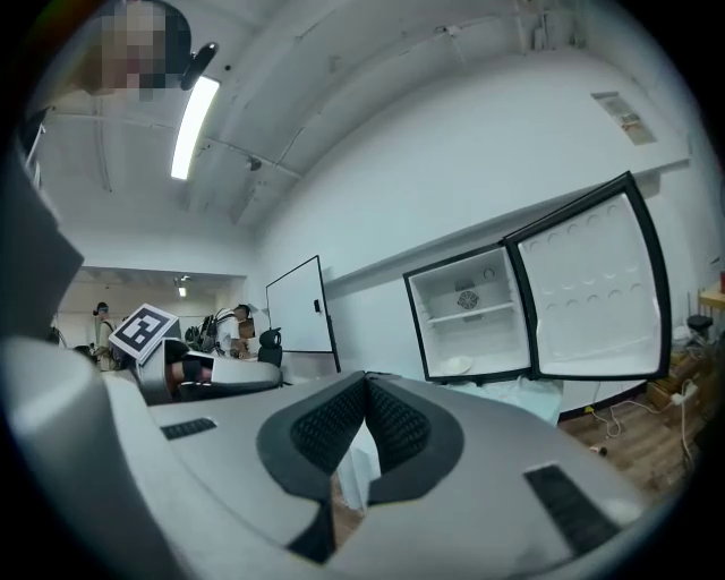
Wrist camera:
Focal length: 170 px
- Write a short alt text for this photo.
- A fisheye view past dark gripper jaws in a white-walled room, with a small appliance standing open on the right.
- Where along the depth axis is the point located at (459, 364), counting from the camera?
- I'd say 0.63 m.
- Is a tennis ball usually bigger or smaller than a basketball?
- A tennis ball is smaller than a basketball.
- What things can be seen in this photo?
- There are gripper jaws, an open fridge, a whiteboard, a black-and-white square marker, ceiling lights, cables and some people.
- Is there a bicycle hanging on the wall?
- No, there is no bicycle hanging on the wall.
